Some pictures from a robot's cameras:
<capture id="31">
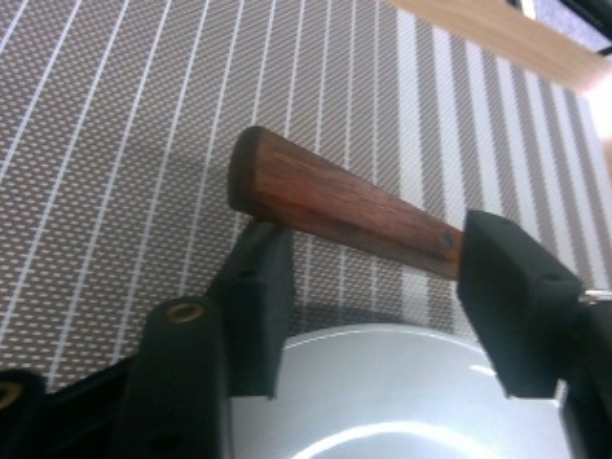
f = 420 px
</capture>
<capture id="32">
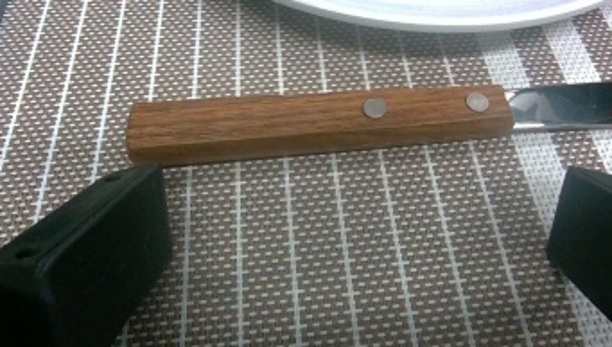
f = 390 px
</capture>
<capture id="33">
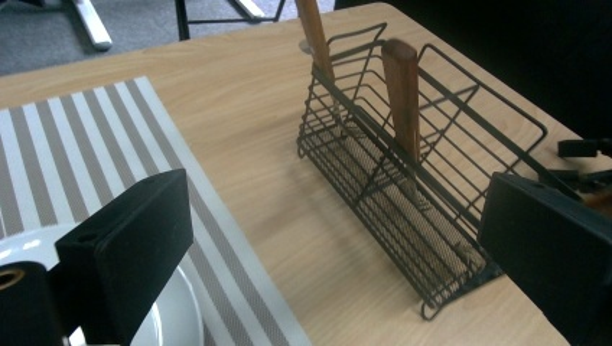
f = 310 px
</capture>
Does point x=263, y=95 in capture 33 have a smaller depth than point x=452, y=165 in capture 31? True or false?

False.

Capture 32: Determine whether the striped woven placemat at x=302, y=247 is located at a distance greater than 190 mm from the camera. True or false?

False.

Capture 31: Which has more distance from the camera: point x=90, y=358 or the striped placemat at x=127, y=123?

The striped placemat at x=127, y=123.

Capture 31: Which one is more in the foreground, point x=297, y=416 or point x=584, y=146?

Point x=297, y=416.

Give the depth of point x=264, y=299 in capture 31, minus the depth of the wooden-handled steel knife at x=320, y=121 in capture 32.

-23 mm.

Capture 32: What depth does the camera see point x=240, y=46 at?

Approximately 122 mm.

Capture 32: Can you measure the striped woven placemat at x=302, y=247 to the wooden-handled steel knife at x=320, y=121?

Approximately 31 mm.

